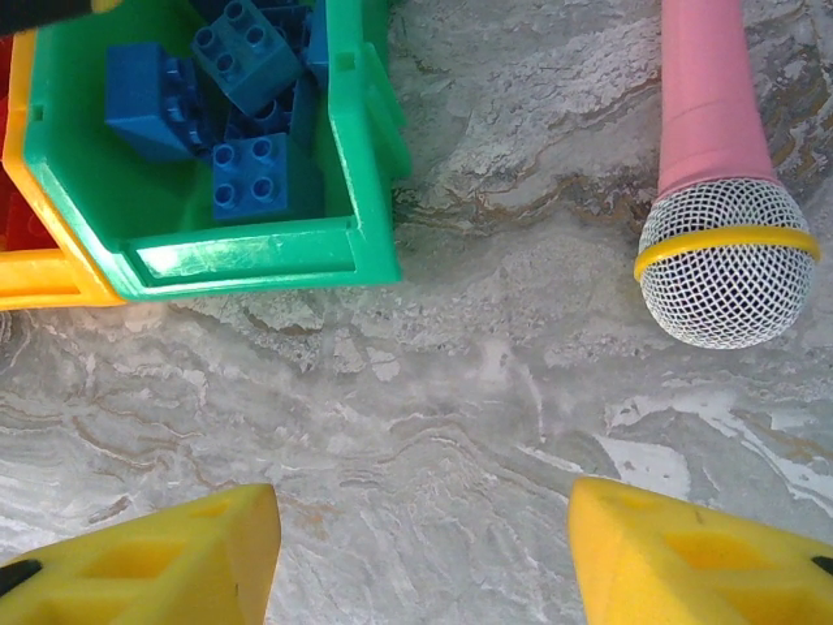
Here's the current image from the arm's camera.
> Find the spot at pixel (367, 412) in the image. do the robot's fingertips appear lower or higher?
lower
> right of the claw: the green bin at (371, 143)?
no
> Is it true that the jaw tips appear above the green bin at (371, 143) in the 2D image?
no
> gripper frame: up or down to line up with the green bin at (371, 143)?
up
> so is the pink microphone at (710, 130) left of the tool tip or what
no
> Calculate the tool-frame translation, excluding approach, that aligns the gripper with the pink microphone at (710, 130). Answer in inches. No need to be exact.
4 to the right; 2 up
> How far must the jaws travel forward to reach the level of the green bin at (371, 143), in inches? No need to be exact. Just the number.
4
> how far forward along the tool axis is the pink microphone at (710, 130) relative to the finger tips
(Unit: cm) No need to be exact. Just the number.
11
